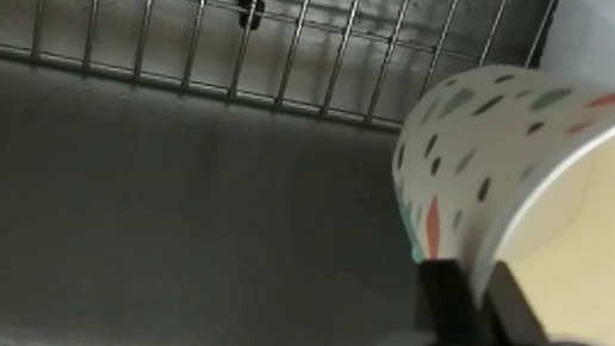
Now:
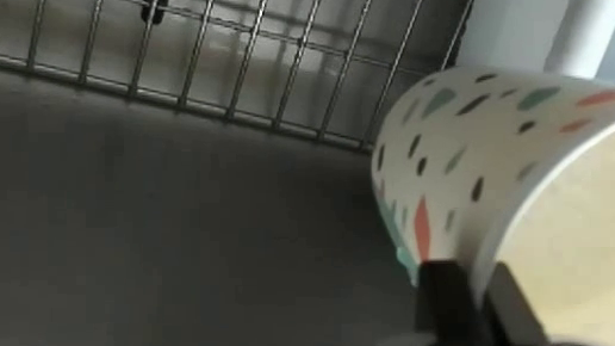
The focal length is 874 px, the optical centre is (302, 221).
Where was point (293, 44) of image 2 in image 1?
[383, 43]
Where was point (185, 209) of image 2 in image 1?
[289, 205]
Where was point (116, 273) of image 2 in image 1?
[233, 268]
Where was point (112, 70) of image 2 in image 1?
[212, 76]
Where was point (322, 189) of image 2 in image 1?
hidden
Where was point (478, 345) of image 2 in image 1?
on the gripper
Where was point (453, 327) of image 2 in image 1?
on the gripper
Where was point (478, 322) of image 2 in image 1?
on the gripper
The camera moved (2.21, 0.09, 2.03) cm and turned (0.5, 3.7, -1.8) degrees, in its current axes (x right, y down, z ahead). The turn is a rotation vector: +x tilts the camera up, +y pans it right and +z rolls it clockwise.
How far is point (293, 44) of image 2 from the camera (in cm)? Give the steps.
Same point in image 1: (383, 43)
Lens distortion: small
Without the rotation = (383, 43) rotated by (-0.5, -3.7, 1.8) degrees = (332, 53)
Disparity in x = 332 − 293 = 39 px
Pixels from centre = 332 − 302 = 30 px
Depth = (focal length × move right − pixels from centre × move ahead) ÷ disparity = (874 × 2.21 − 30 × 2.03) ÷ 39 = (1931.54 − 60.9) ÷ 39 = 1870.64 ÷ 39 = 48.0 cm
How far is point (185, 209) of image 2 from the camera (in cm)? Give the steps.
Same point in image 1: (289, 205)
Lens distortion: small
Without the rotation = (289, 205) rotated by (-0.5, -3.7, 1.8) degrees = (233, 211)
Disparity in x = 233 − 185 = 48 px
Pixels from centre = 233 − 302 = -69 px
Depth = (focal length × move right − pixels from centre × move ahead) ÷ disparity = (874 × 2.21 − (-69) × 2.03) ÷ 48 = (1931.54 − (-140.07)) ÷ 48 = 2071.61 ÷ 48 = 43.2 cm
